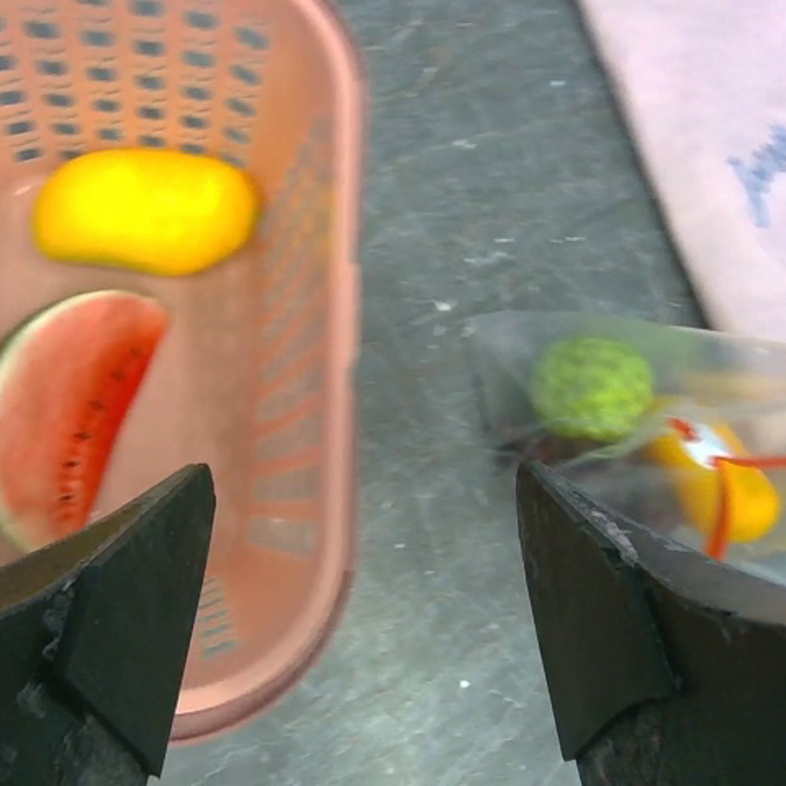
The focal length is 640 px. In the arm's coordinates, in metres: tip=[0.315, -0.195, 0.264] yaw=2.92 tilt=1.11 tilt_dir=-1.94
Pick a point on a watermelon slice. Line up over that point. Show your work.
Watermelon slice: pixel (61, 380)
Where the gripper would land: (257, 504)
Gap right in the picture ≈ -0.102 m
Gap up in the picture ≈ 0.060 m
Picture right, in the arm's axes = (cos(yaw), sin(yaw)) = (cos(2.92), sin(2.92)) = (-0.976, 0.220)
Picture up, in the arm's axes = (-sin(yaw), cos(yaw)) = (-0.220, -0.976)
Move = gap right * picture right + gap up * picture up = -0.102 * (-0.976, 0.220) + 0.060 * (-0.220, -0.976) = (0.086, -0.081) m
Target = tip + move = (0.315, -0.195) + (0.086, -0.081) = (0.401, -0.276) m
Length of the move = sqrt(0.086^2 + (-0.081)^2) = 0.118 m
Lined up already (within 0.02 m)? 0.118 >= 0.02, so no
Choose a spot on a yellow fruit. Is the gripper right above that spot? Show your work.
Yellow fruit: pixel (138, 208)
Where the gripper would land: (257, 504)
Gap right in the picture ≈ -0.070 m
Gap up in the picture ≈ 0.150 m
Picture right, in the arm's axes = (cos(yaw), sin(yaw)) = (cos(2.92), sin(2.92)) = (-0.976, 0.220)
Picture up, in the arm's axes = (-sin(yaw), cos(yaw)) = (-0.220, -0.976)
Move = gap right * picture right + gap up * picture up = -0.070 * (-0.976, 0.220) + 0.150 * (-0.220, -0.976) = (0.035, -0.162) m
Target = tip + move = (0.315, -0.195) + (0.035, -0.162) = (0.350, -0.357) m
Length of the move = sqrt(0.035^2 + (-0.162)^2) = 0.166 m
Lined up (within 0.02 m)? 0.166 >= 0.02, so no
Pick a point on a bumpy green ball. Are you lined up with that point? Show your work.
Bumpy green ball: pixel (593, 383)
Where the gripper would land: (257, 504)
Gap right in the picture ≈ 0.195 m
Gap up in the picture ≈ 0.072 m
Picture right, in the arm's axes = (cos(yaw), sin(yaw)) = (cos(2.92), sin(2.92)) = (-0.976, 0.220)
Picture up, in the arm's axes = (-sin(yaw), cos(yaw)) = (-0.220, -0.976)
Move = gap right * picture right + gap up * picture up = 0.195 * (-0.976, 0.220) + 0.072 * (-0.220, -0.976) = (-0.206, -0.027) m
Target = tip + move = (0.315, -0.195) + (-0.206, -0.027) = (0.109, -0.222) m
Length of the move = sqrt((-0.206)^2 + (-0.027)^2) = 0.208 m
Lined up (within 0.02 m)? 0.208 >= 0.02, so no
